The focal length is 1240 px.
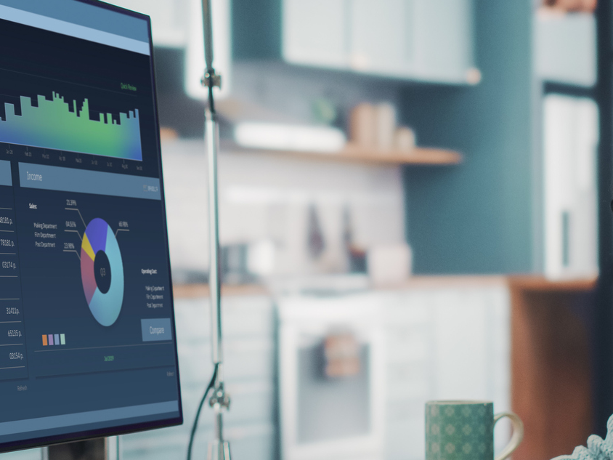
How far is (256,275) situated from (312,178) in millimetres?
1005

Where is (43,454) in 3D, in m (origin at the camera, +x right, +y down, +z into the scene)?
(-0.29, 0.25, 1.36)

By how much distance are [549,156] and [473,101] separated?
519 mm

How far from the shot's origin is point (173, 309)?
123cm

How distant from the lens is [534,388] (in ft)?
17.4

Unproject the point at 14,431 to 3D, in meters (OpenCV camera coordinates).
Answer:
(-0.24, 0.17, 1.02)

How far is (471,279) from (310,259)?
81cm

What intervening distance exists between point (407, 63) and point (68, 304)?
5.56 metres

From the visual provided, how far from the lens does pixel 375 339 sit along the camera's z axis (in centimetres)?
555

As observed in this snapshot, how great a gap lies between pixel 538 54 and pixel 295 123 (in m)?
1.50

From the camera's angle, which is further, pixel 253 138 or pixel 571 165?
pixel 571 165

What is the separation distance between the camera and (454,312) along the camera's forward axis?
605 cm

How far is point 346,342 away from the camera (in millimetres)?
5373

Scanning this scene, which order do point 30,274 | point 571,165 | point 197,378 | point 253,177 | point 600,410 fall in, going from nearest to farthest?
point 30,274 < point 600,410 < point 197,378 < point 253,177 < point 571,165

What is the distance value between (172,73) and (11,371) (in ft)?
14.7

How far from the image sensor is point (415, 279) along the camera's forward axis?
5.80 metres

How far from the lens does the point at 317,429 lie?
5.21m

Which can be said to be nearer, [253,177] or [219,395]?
[219,395]

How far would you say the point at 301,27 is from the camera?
5.87 meters

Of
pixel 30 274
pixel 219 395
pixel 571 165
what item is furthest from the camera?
pixel 571 165

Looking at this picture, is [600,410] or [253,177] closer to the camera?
[600,410]

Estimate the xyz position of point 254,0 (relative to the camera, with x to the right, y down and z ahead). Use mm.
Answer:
(-240, -1056, 5750)

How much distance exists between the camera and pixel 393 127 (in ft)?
21.0
